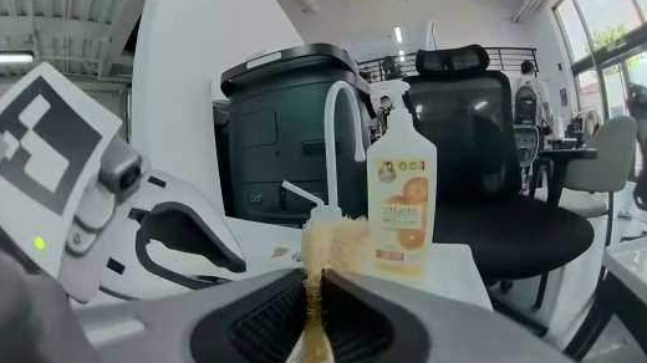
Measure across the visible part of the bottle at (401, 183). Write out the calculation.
Real size ≈ 9.5 cm
Opposite edges: (367, 183), (436, 183)
Size in the image = 436 - 367 = 69 px
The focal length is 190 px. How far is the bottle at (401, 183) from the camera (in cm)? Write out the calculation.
Distance from the camera = focal length · real size / size in the image = 190 · 9.5 / 69 = 26.2 cm
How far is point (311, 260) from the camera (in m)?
0.104
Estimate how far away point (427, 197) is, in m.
0.231
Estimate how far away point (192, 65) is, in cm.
52.5
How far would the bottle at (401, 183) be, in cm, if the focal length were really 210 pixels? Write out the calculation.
Distance from the camera = focal length · real size / size in the image = 210 · 9.5 / 69 = 28.9 cm
